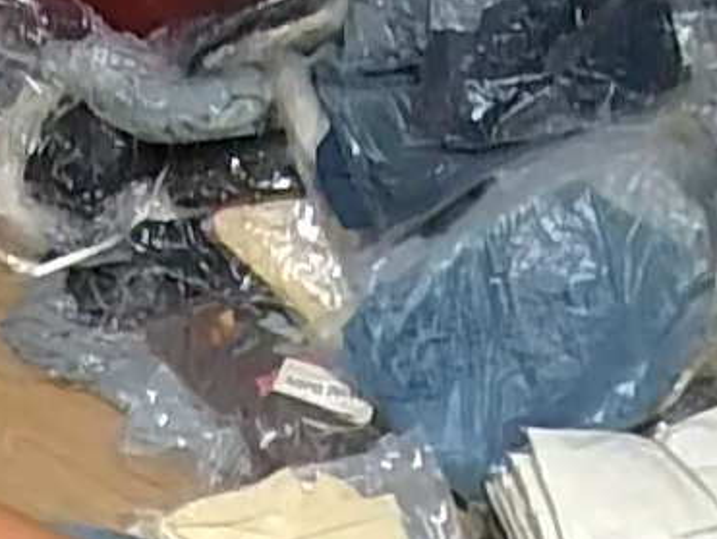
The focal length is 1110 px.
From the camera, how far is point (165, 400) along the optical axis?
1029 millimetres

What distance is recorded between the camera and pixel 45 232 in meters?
1.101

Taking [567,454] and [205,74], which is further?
[205,74]

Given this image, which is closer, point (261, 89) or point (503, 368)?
point (503, 368)

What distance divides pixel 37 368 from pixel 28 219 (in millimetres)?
153

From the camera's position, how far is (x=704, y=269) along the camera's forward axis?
3.209 ft

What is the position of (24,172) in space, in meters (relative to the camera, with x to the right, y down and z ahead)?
(-0.334, -0.096, 1.080)

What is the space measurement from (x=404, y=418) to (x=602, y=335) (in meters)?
0.179

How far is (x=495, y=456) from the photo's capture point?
0.972m

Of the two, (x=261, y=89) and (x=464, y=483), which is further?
(x=261, y=89)

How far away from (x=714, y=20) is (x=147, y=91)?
531mm

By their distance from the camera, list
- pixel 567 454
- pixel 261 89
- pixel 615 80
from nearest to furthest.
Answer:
pixel 567 454 → pixel 615 80 → pixel 261 89

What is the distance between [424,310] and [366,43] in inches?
10.58

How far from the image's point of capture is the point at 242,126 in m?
1.080

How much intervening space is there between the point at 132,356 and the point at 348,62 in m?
0.347

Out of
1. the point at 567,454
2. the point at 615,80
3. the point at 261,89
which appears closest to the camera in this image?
the point at 567,454

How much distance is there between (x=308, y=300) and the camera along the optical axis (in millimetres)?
1070

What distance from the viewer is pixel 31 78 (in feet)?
3.716

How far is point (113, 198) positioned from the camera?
1.087 meters

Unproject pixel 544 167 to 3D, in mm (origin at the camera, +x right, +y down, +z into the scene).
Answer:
(162, -92, 997)

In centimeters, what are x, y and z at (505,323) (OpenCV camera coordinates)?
(12.1, 4.4, 95.8)

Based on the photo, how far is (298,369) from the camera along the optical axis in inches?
40.09

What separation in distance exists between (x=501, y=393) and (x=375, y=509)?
18.1 centimetres
